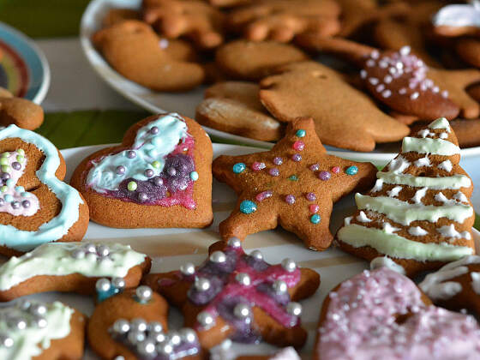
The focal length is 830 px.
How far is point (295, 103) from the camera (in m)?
0.404
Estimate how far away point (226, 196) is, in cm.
36.9
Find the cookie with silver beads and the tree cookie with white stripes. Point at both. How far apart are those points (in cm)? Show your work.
Cookie with silver beads: at (239, 297), depth ~ 30.4 cm
Tree cookie with white stripes: at (415, 206), depth ~ 33.1 cm
Difference across the image ~ 7.8 cm
Depth difference = 33.1 - 30.4 = 2.7 cm
Straight-line distance = sqrt(difference across the image**2 + depth difference**2) = sqrt(7.8**2 + 2.7**2) = 8.3 cm
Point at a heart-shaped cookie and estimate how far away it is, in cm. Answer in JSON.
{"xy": [150, 177], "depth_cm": 35.0}
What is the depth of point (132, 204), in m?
0.346
